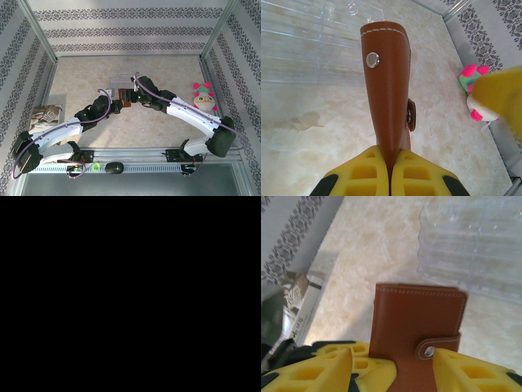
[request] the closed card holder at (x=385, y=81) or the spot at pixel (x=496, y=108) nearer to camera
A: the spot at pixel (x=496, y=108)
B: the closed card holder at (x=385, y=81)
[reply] B
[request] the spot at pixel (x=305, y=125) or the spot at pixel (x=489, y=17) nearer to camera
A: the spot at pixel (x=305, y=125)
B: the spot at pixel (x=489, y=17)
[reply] A
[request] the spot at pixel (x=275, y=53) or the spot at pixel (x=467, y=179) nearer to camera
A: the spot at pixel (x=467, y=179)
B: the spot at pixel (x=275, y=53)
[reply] B
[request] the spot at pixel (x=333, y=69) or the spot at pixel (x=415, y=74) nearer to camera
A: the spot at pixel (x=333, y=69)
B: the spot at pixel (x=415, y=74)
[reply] A
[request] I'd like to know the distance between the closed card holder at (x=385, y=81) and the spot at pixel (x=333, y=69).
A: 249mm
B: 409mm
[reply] A
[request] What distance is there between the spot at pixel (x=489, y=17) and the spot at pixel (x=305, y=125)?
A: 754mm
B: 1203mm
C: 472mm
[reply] A
